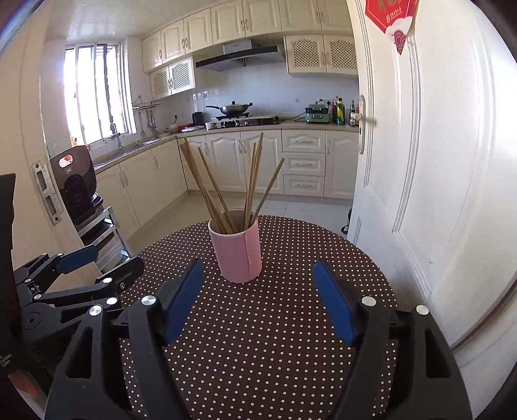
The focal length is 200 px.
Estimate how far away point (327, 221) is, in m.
1.616
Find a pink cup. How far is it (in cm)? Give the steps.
Position in the image: (237, 251)
Endpoints: (214, 252), (260, 247)
Span in the image = sqrt((260 - 214)**2 + (252 - 247)**2) = 46 px
True span ~ 7.3 cm
Depth = focal length * true span / span in the image = 200 * 7.3 / 46 = 31.7 cm
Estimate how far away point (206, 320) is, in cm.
26.4
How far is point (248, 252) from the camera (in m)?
0.302
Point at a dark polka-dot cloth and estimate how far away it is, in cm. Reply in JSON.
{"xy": [257, 350], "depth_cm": 21.7}
